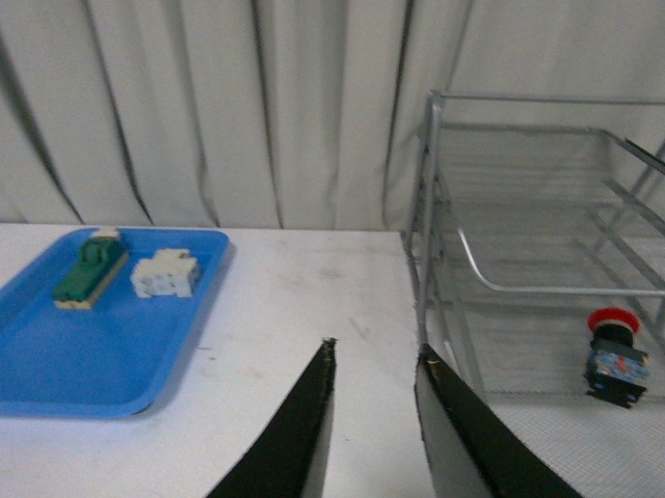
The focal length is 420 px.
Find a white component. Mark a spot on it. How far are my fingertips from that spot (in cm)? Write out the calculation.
Where the fingertips would meet: pixel (368, 342), depth ≈ 10.2 cm
White component: pixel (164, 274), depth ≈ 54.8 cm
Forward = object depth − fingertip depth = 54.8 − 10.2 = 44.6 cm
Right of the fingertips ≈ -23.1 cm
Down from the fingertips ≈ 0.4 cm
Total distance = √(forward² + right² + down²) = √(44.6² + (-23.1)² + 0.4²) = 50.2 cm
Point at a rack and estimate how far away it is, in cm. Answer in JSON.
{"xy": [427, 209], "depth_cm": 46.1}
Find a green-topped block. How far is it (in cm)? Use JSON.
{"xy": [92, 270], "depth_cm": 57.0}
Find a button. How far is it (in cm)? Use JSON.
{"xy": [616, 353], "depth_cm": 32.9}
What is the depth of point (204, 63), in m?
0.536
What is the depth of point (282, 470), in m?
0.061
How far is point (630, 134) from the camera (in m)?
0.573
